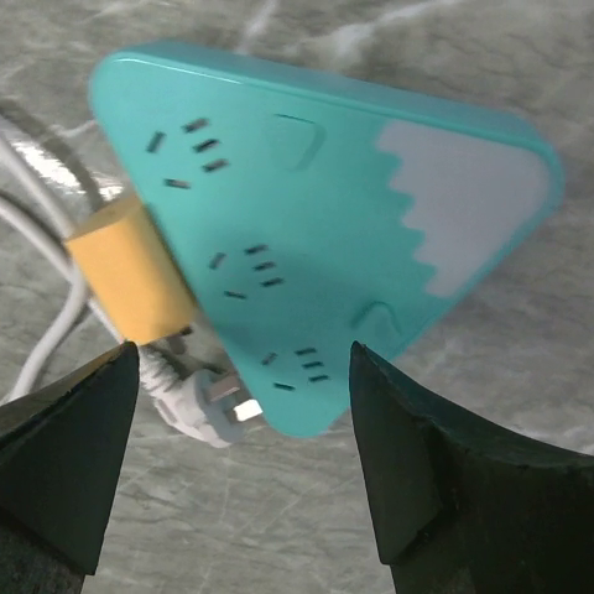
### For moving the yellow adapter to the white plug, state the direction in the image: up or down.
down

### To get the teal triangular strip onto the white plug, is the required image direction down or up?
down

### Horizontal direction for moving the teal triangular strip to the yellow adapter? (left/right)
left

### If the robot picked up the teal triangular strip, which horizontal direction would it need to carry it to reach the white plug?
left

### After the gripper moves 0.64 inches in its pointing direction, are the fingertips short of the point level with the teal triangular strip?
yes

